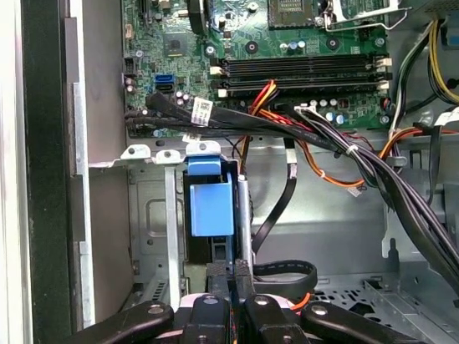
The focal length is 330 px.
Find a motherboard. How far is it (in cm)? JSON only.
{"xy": [221, 17], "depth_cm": 30.2}
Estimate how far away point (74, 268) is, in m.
0.155
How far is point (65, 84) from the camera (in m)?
0.156
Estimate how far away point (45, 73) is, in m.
0.153
